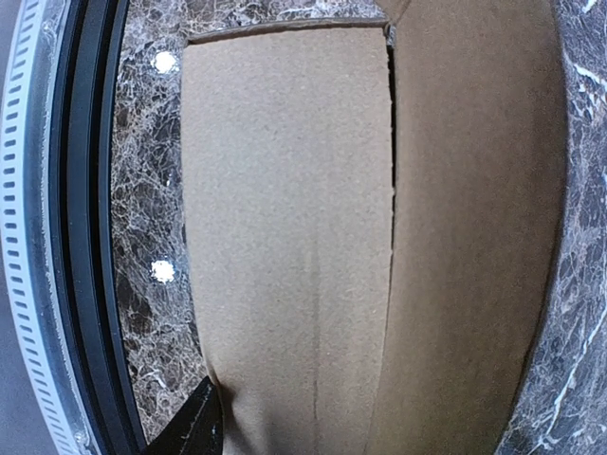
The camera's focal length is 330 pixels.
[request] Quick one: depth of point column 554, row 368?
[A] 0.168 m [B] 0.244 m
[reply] A
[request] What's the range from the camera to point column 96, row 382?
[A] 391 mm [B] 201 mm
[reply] B
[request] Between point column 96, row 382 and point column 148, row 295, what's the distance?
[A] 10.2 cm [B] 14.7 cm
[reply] A
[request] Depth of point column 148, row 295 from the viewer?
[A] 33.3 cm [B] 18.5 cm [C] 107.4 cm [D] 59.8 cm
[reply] B
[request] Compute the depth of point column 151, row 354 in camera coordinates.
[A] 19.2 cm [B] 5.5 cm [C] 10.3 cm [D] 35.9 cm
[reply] A
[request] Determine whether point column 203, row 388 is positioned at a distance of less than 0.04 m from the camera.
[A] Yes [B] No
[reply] B
